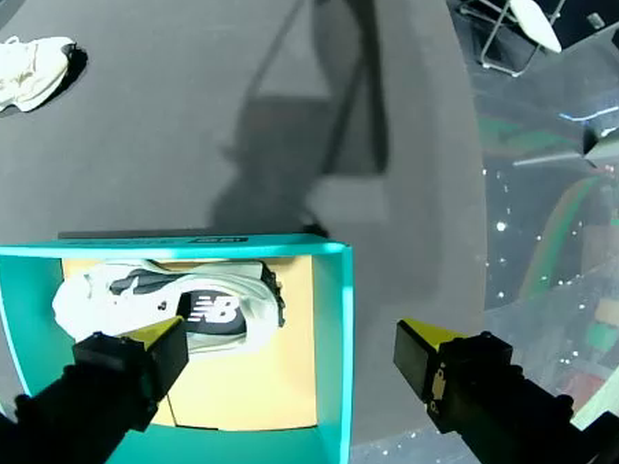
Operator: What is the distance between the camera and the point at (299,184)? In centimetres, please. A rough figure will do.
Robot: 35cm
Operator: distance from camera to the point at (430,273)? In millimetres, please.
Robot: 390mm
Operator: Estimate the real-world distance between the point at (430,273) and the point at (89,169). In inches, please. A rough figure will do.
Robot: 20in
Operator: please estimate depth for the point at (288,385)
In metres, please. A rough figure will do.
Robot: 0.36m
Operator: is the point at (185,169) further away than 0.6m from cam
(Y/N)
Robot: N
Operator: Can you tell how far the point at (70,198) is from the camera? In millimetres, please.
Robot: 303mm
